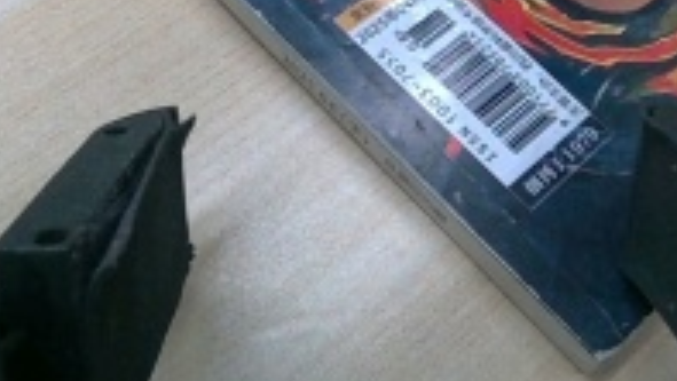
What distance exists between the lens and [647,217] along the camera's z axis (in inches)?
3.50

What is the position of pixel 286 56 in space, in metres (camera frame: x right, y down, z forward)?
(-0.009, -0.023, 0.126)

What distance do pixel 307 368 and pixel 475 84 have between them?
0.05 meters

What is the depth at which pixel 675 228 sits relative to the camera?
0.274ft

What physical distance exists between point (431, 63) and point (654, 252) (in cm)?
4.9

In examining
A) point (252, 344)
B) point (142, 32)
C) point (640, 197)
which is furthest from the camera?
point (142, 32)

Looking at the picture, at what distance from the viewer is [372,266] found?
0.12m

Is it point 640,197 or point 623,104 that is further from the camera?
point 623,104

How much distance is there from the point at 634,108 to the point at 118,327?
0.09 meters

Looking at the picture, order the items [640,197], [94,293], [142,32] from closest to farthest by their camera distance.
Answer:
[94,293] → [640,197] → [142,32]

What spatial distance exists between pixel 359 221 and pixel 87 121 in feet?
0.16

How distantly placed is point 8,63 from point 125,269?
0.233 ft

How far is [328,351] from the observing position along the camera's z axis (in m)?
0.11

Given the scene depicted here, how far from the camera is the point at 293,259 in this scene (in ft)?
0.38

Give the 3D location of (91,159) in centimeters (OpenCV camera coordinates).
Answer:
(-2.6, -0.3, 8.0)

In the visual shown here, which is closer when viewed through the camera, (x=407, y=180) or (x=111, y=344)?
(x=111, y=344)

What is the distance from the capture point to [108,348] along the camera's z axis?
0.233 feet

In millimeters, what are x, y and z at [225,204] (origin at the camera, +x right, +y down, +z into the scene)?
(-18, 2, 119)

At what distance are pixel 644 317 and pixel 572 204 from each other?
19 mm

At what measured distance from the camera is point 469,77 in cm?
12.0

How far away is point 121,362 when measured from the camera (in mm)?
75

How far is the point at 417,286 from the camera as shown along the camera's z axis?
0.375ft
